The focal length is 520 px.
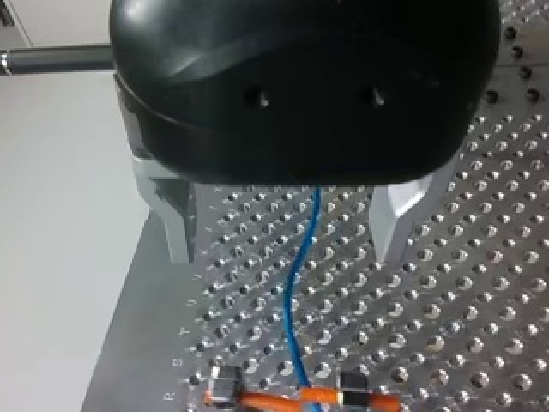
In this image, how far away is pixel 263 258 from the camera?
339mm

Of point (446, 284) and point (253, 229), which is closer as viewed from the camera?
point (446, 284)

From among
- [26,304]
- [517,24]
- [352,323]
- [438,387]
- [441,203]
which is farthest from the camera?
[26,304]

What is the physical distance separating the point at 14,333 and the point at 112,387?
3.314ft

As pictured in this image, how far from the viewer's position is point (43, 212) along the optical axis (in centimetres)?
139.3

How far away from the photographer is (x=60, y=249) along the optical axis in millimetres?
1304

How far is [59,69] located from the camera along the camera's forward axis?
24.17 inches

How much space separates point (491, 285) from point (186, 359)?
7.14 inches

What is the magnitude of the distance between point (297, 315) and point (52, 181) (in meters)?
1.339

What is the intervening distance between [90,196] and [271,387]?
1.250 metres

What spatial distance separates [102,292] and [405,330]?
1041 mm

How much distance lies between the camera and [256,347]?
0.295m

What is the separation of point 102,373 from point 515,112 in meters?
0.350

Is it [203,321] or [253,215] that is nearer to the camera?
[203,321]

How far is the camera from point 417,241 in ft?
1.099

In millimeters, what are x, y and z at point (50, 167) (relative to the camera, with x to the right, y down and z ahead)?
(-657, -114, 1505)

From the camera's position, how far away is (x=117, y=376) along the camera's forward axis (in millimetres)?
295

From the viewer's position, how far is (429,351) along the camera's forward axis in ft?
0.933

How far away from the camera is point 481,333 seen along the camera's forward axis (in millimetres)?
289

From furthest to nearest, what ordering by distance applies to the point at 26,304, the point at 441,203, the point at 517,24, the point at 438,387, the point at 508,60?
1. the point at 26,304
2. the point at 517,24
3. the point at 508,60
4. the point at 441,203
5. the point at 438,387

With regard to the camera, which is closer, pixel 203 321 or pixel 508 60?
pixel 203 321

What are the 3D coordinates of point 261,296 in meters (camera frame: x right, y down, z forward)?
(-0.008, 0.055, 0.318)

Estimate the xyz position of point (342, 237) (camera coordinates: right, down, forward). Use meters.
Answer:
(0.044, 0.021, 0.345)
